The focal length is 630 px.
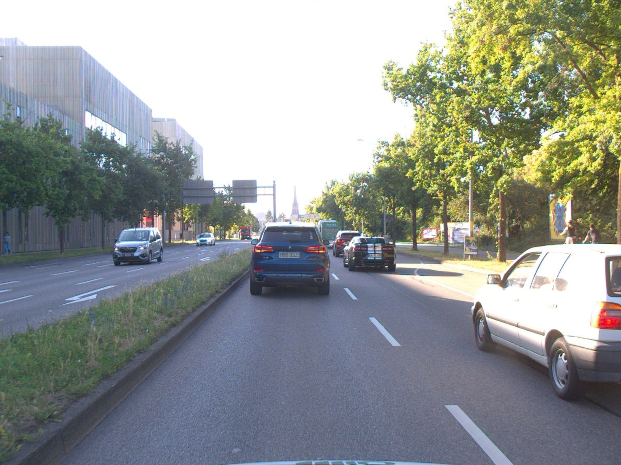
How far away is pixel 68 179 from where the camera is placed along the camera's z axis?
146ft

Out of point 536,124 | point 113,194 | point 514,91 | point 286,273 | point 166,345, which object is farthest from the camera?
point 113,194

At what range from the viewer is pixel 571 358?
230 inches

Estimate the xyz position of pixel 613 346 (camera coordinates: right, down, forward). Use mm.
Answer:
(2470, 890, 5107)

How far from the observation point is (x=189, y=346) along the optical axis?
8.52 m

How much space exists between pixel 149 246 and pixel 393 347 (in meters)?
25.2

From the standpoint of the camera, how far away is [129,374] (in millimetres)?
6017

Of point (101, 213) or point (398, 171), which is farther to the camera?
point (101, 213)

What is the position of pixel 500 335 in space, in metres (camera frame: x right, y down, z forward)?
(2.40, 1.24, 7.90)

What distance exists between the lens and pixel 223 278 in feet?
55.3

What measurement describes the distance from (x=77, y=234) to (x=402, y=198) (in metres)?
39.5

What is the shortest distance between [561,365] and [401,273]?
17503mm

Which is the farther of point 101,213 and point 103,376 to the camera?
point 101,213

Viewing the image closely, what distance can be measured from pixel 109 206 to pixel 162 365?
1989 inches

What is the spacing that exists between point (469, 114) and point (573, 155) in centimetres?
394

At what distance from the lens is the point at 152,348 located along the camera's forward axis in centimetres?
727

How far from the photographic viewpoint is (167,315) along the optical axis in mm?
9835

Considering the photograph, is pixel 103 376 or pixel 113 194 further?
pixel 113 194

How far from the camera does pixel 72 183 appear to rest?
1785 inches

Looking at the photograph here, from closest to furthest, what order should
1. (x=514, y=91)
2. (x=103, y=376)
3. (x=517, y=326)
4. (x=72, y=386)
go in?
1. (x=72, y=386)
2. (x=103, y=376)
3. (x=517, y=326)
4. (x=514, y=91)

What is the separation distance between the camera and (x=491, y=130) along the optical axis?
23631 millimetres

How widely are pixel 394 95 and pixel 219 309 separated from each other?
704 inches

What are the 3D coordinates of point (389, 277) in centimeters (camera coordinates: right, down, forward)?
(268, 146, 2142)
